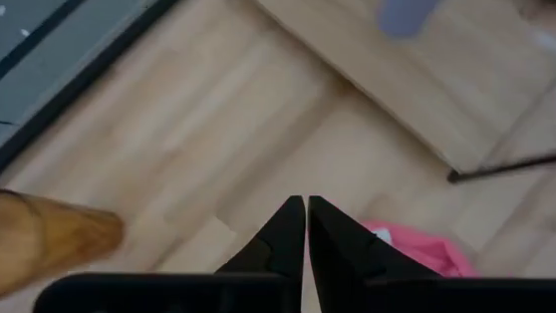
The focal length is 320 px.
### At what distance from the camera does the surface at 145,123 appear in millimeters?
The camera is 435 millimeters from the surface at 145,123.

### Say the depth of the surface at 201,183. (Unit: millimeters)
It's about 415 millimeters away.

### I want to know how far the surface at 64,196 is from the camera. (Unit: millimeters)
Maybe 422 millimeters.

### what is distance between the surface at 174,269 and the surface at 21,49
(Unit: millimeters)
It comes to 1595 millimeters.

### Find the real distance, not the image one, between the surface at 64,196 and the surface at 369,261. (Unit: millimeters)
approx 470 millimeters

### Depth of the surface at 174,269 from the viewer in millimeters?
Somewhere near 397 millimeters.

